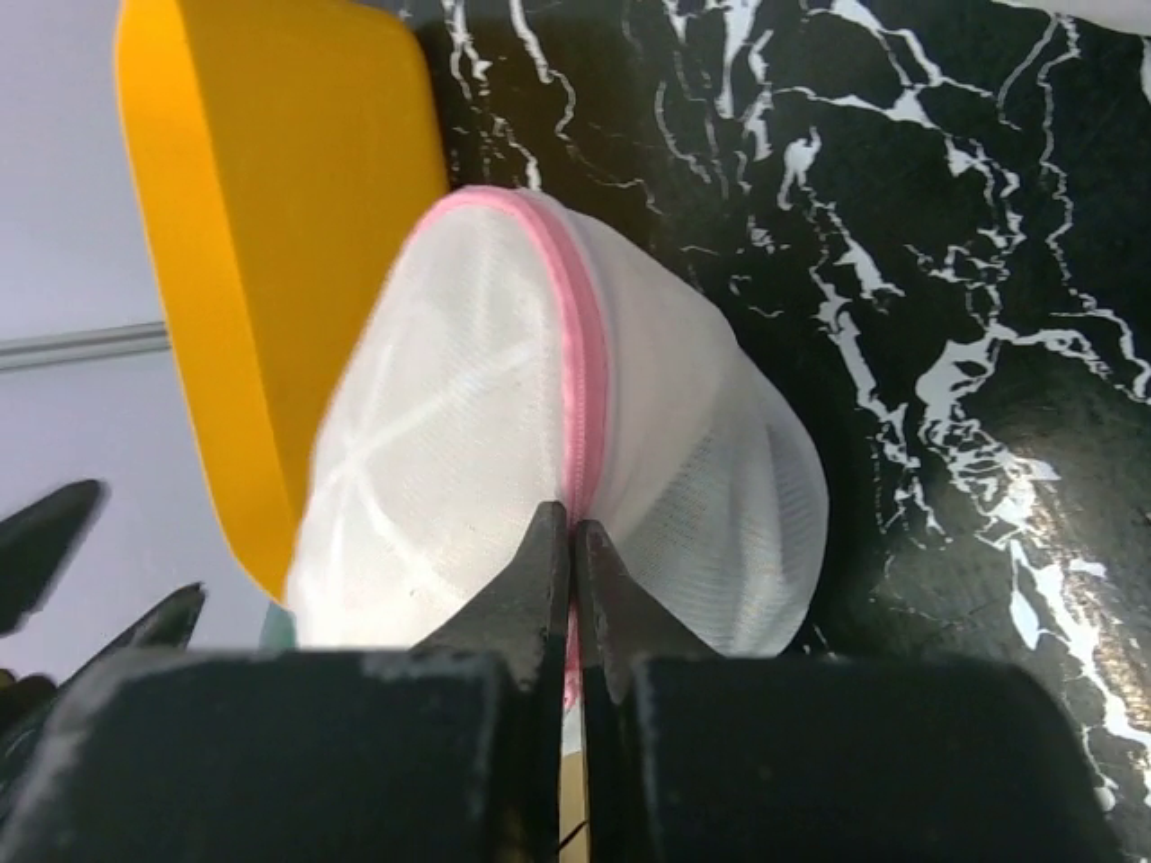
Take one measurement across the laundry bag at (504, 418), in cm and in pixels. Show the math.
Physical span ≈ 14.0 cm
Edges: (327, 415), (800, 425)
Span in pixels = sqrt((800 - 327)^2 + (425 - 415)^2) = 473 px
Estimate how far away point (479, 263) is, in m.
0.173
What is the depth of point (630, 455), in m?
0.148
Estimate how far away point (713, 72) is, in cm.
22.7
